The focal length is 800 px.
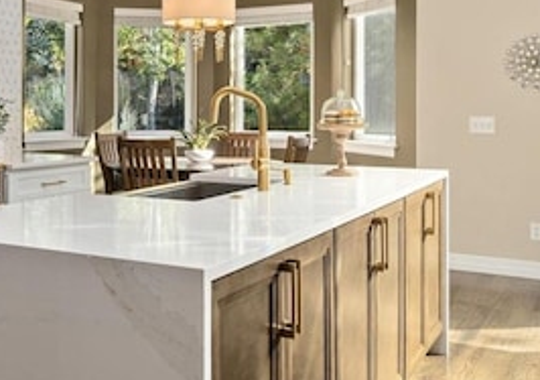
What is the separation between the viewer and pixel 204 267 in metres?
1.52

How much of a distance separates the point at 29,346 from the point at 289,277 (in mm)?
606

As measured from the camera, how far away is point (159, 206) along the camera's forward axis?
2.25 m

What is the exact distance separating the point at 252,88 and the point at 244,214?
5192 mm

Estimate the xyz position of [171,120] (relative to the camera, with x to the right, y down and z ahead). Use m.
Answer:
(-0.90, -0.63, 7.24)

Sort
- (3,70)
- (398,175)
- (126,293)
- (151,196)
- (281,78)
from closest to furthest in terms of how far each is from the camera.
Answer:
(126,293), (151,196), (398,175), (3,70), (281,78)

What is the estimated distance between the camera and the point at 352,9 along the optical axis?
6721 mm

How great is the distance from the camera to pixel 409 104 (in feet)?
20.1

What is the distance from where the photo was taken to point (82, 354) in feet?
5.33

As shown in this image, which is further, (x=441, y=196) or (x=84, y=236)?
(x=441, y=196)

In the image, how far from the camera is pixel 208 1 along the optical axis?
5303 mm

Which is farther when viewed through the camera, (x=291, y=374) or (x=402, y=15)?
(x=402, y=15)

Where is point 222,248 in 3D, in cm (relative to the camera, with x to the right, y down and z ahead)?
(-10, 12, 169)

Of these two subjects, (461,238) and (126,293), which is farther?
(461,238)

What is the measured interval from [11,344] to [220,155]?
14.9 feet

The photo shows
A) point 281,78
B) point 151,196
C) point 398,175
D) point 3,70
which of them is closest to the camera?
point 151,196

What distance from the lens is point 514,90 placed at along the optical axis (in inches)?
221

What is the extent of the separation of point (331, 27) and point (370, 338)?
4.62m

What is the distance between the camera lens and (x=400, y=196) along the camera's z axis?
9.35ft

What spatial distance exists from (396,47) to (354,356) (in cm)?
420

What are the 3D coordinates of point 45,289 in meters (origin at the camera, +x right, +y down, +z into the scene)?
(-0.47, 0.21, 1.66)

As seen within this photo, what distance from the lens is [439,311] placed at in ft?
12.1

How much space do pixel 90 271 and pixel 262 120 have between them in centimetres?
110
